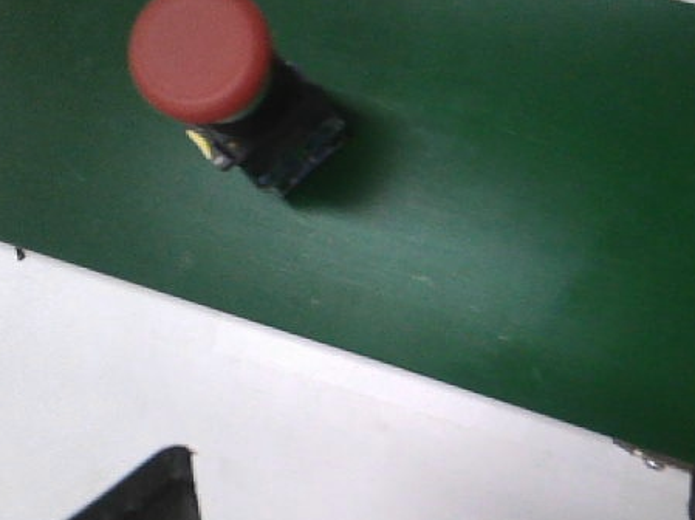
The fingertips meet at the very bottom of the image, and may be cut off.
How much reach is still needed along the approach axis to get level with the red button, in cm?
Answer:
Roughly 9.9 cm.
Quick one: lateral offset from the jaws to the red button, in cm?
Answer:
Close to 6.3 cm left.
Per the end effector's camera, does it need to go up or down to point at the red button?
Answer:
Shift up.
